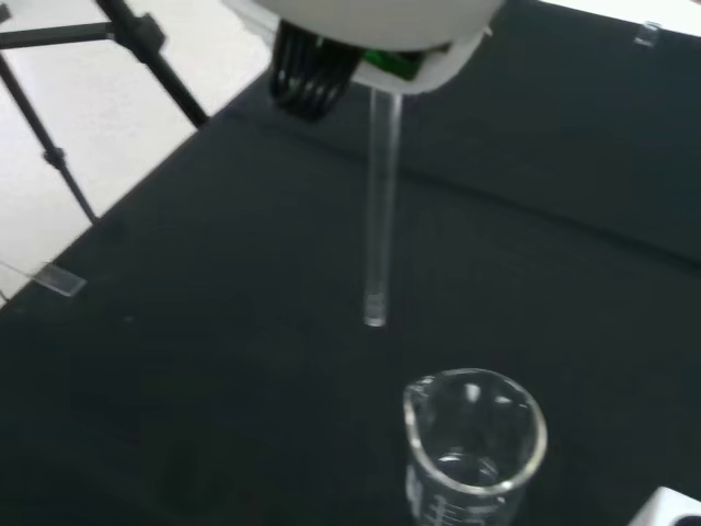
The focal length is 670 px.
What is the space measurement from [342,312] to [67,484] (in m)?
0.22

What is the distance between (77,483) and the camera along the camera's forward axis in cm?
42.9

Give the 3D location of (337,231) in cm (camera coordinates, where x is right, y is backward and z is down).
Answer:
(-1.4, -56.8, -2.7)

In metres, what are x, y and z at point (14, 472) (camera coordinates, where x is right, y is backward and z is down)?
(-0.218, -0.435, 0.135)

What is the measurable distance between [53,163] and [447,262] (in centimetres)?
93.0

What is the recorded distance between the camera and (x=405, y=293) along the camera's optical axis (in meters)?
0.52

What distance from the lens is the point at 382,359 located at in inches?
18.97

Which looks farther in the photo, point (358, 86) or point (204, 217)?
point (358, 86)

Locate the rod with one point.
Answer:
[381, 208]

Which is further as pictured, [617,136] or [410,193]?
[617,136]

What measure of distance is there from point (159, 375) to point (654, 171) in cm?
45.6

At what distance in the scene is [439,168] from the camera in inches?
24.30

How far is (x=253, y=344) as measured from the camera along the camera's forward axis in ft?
1.62

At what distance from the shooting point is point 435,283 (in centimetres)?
52.7

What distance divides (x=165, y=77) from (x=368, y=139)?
21.5 cm

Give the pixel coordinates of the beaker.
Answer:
(473,445)

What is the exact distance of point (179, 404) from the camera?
0.46 m

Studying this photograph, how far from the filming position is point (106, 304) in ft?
1.72

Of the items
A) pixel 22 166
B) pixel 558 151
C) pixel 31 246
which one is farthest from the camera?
pixel 22 166
